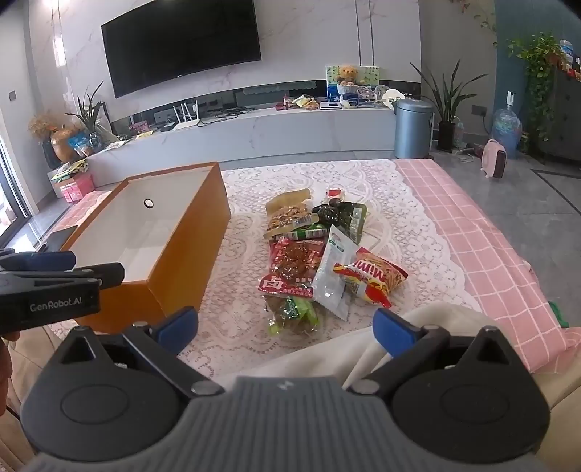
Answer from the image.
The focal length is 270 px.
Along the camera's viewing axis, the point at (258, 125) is 1662 mm out.
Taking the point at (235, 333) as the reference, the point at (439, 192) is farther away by 202 mm.
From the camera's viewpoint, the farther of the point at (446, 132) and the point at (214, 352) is the point at (446, 132).
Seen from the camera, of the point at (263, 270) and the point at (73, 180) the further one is the point at (73, 180).
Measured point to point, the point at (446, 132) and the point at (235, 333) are 2009 mm apart.
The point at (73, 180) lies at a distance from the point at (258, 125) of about 1554 mm.
